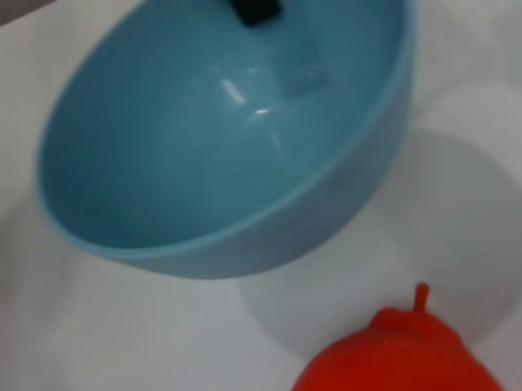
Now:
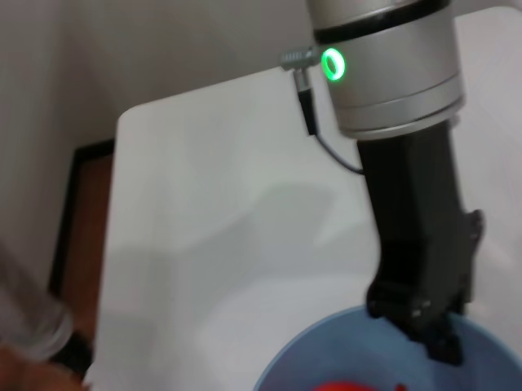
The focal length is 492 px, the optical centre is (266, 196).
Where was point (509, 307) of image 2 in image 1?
[483, 225]
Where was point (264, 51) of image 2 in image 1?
out of view
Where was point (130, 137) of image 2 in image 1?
out of view
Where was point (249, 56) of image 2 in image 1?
out of view
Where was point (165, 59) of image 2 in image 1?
out of view
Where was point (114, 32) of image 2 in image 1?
out of view
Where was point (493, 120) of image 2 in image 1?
out of view
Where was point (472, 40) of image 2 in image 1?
out of view
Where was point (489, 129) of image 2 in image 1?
out of view
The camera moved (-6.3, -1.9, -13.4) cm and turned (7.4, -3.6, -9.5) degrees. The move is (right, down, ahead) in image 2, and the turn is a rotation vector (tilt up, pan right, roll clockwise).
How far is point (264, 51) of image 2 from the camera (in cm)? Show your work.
Match in image 1: out of view, so can't triangulate
Depth ≈ 120.4 cm
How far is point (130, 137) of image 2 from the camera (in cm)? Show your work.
Match in image 1: out of view, so can't triangulate
Depth ≈ 64.1 cm
